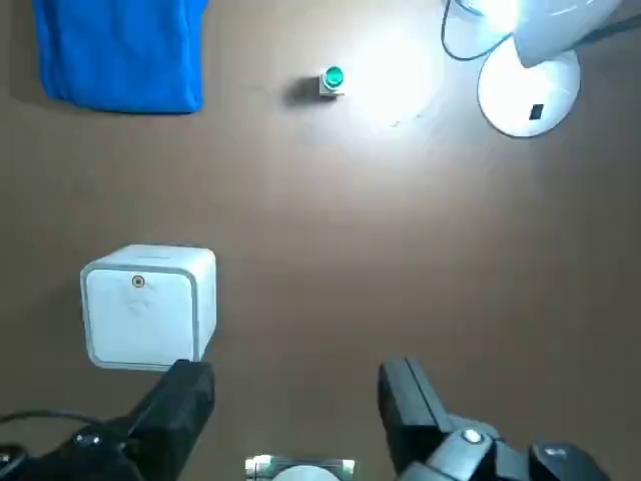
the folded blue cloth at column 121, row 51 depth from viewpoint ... 19.6 inches
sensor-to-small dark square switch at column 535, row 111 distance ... 20.7 inches
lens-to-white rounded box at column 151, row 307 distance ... 19.7 inches
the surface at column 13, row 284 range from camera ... 24.1 inches
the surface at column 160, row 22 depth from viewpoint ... 19.3 inches
